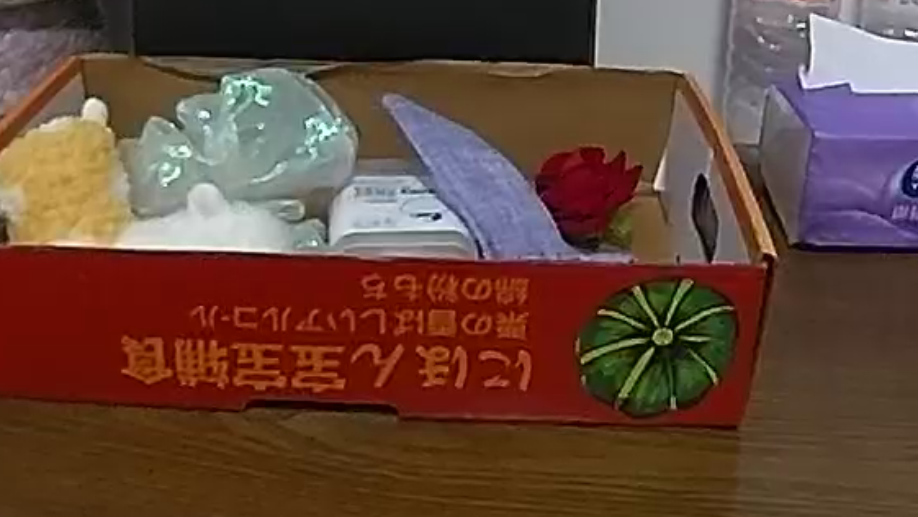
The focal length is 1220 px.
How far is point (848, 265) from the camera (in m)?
0.581
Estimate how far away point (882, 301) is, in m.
0.549
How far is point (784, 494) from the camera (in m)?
0.417
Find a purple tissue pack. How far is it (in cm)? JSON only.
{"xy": [863, 172], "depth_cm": 57.7}
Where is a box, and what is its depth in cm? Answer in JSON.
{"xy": [653, 334], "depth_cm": 43.3}
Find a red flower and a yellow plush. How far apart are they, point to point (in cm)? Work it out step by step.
Red flower: at (581, 187), depth ≈ 58.3 cm
Yellow plush: at (63, 187), depth ≈ 46.4 cm
Difference across the image ≈ 21.8 cm
Depth difference = 58.3 - 46.4 = 11.9 cm
Total distance = √(difference across the image² + depth difference²) = √(21.8² + 11.9²) = 24.8 cm
